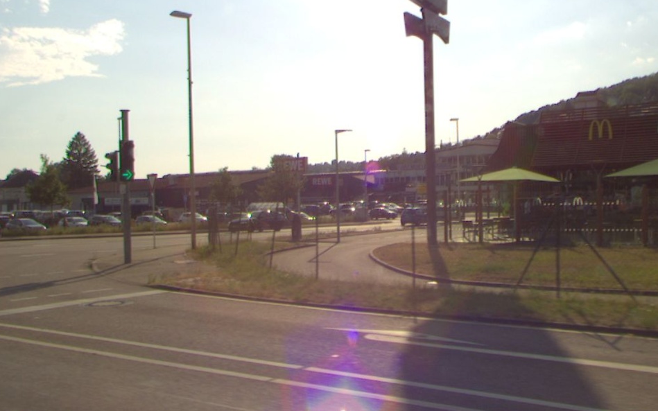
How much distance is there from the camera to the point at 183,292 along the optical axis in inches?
498

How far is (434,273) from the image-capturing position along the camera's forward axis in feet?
58.2

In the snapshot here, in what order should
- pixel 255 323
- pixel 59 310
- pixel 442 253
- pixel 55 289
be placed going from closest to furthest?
pixel 255 323
pixel 59 310
pixel 55 289
pixel 442 253

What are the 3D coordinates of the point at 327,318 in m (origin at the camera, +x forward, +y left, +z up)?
(9.52, 0.01, -1.52)

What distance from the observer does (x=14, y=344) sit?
7.89 m

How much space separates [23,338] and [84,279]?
7394mm

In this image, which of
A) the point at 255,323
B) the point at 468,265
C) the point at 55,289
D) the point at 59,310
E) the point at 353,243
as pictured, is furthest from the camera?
the point at 353,243

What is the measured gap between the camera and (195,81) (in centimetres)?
2382

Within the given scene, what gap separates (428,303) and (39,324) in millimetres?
5401

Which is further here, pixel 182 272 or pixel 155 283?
pixel 182 272

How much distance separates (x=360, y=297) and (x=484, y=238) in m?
16.5

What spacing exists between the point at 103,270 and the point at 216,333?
1010 centimetres

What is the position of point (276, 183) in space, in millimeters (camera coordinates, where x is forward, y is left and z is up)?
(66318, 5101, 2061)

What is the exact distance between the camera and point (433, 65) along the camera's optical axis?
25173 millimetres

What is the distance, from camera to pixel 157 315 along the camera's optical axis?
9.80 meters

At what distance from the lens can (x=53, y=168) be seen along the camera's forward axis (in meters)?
46.8

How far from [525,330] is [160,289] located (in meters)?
7.56

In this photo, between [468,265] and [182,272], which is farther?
[468,265]

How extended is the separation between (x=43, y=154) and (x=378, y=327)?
42.8 metres

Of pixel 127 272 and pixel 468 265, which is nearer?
pixel 127 272

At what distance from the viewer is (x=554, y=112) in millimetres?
34254

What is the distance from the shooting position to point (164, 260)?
19.5 m

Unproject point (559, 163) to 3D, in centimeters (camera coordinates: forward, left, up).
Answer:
(3245, -1111, 192)
